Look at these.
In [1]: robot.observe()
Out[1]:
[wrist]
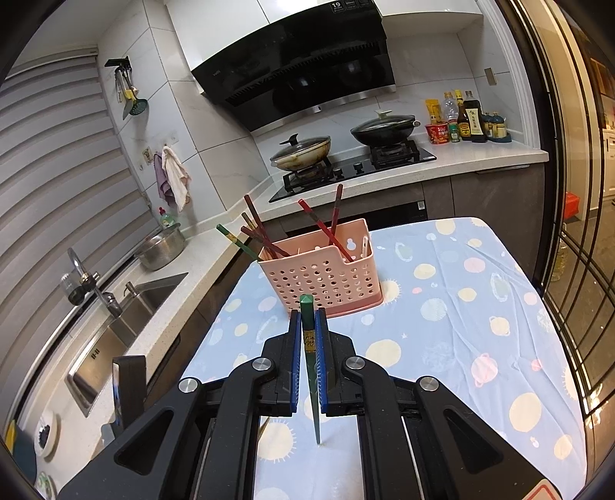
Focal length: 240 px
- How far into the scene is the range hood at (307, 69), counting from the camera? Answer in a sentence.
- The camera's distance to the range hood at (307, 69) comes out to 89.8 cm.
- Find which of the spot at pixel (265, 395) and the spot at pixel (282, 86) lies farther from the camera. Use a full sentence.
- Ranking the spot at pixel (265, 395) and the spot at pixel (282, 86) by depth, the farther comes out as the spot at pixel (282, 86).
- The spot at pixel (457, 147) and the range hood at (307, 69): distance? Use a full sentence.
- Measured in 3D, the distance from the spot at pixel (457, 147) to the range hood at (307, 69) is 80.7 cm.
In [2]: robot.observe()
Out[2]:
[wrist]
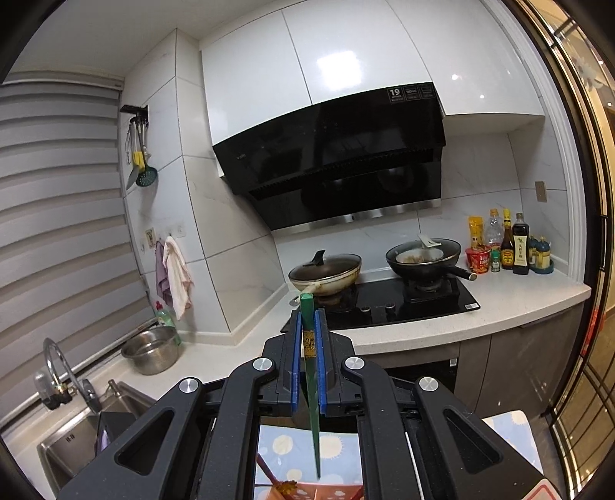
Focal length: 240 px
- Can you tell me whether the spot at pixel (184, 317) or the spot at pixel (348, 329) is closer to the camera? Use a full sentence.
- Depth-wise, of the spot at pixel (184, 317) and the spot at pixel (348, 329), the nearer is the spot at pixel (348, 329).
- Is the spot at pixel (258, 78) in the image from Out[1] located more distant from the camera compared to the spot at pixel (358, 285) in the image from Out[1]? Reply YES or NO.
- YES
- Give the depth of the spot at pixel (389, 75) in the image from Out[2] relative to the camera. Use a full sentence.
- The spot at pixel (389, 75) in the image from Out[2] sits 62.3 cm from the camera.
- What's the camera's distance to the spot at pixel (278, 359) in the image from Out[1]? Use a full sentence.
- From where the picture was taken, the spot at pixel (278, 359) in the image from Out[1] is about 8.1 cm away.
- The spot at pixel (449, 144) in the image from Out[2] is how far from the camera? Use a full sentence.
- Judging by eye, the spot at pixel (449, 144) in the image from Out[2] is 95.2 cm from the camera.
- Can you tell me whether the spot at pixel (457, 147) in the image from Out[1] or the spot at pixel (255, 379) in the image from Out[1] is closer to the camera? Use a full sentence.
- Of the spot at pixel (255, 379) in the image from Out[1] and the spot at pixel (457, 147) in the image from Out[1], the one nearer the lens is the spot at pixel (255, 379) in the image from Out[1].
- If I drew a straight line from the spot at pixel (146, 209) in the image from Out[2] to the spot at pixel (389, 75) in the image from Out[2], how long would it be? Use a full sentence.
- Measured in 3D, the distance from the spot at pixel (146, 209) in the image from Out[2] to the spot at pixel (389, 75) in the image from Out[2] is 110.4 cm.
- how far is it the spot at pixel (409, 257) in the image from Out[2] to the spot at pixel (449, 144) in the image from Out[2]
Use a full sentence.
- As the crow flies, the spot at pixel (409, 257) in the image from Out[2] to the spot at pixel (449, 144) in the image from Out[2] is 64.5 cm.
